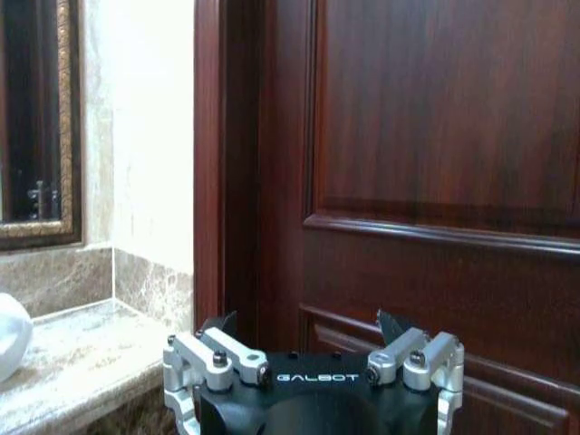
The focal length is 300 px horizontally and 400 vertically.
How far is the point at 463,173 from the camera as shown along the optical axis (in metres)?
0.435

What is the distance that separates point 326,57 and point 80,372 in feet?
2.052

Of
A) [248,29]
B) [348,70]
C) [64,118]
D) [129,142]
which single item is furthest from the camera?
[129,142]

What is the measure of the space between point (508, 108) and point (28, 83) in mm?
951

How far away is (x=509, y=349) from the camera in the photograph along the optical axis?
0.411 m

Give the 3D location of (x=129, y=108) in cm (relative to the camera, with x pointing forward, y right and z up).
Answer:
(80.7, -44.6, 23.2)

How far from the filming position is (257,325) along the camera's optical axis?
0.674m

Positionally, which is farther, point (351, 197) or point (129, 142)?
point (129, 142)

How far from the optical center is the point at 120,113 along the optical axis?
83.1 centimetres

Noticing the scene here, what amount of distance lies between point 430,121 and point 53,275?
0.870 metres

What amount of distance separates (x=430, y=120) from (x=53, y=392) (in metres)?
0.687

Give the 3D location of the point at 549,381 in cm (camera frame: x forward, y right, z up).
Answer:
(38.8, 33.6, -15.7)

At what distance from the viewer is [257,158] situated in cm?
65.3

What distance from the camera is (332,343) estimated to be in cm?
57.1

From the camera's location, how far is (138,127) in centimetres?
78.1

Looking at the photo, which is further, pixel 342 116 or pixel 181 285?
pixel 181 285

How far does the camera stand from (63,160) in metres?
0.725

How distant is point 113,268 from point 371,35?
31.11 inches

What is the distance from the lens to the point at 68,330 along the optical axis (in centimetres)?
66.7

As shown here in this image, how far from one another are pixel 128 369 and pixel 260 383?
536mm

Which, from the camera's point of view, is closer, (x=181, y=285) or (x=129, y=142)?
(x=181, y=285)

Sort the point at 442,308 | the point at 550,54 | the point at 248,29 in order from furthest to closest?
the point at 248,29, the point at 442,308, the point at 550,54

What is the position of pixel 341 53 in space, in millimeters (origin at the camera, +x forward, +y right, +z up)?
(540, 88, 229)
